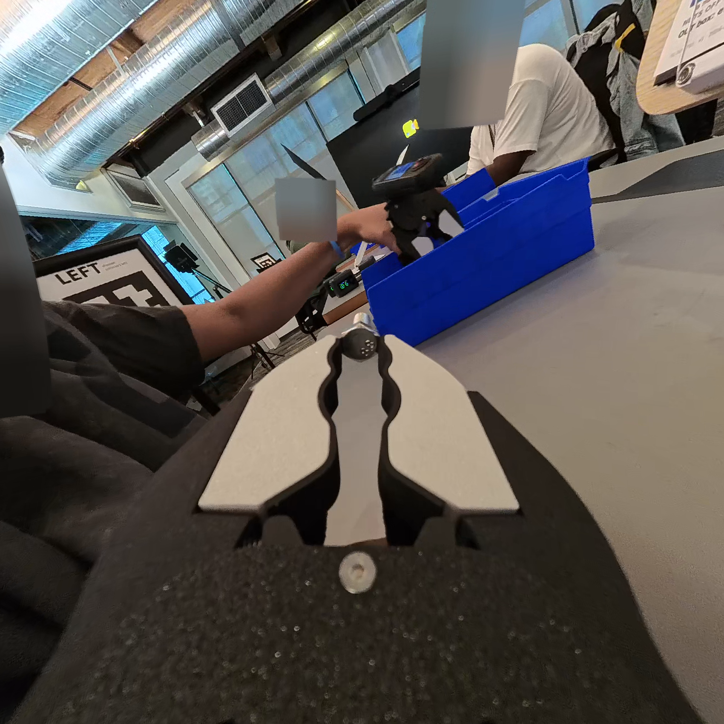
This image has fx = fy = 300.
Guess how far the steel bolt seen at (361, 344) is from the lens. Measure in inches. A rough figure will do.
5 in
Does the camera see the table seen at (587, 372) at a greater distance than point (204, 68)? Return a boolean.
false
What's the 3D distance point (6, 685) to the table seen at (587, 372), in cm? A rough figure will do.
39 cm
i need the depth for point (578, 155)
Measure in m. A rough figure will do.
1.08 m
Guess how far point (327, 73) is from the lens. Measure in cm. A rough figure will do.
408 cm
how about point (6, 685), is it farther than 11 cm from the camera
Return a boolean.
true
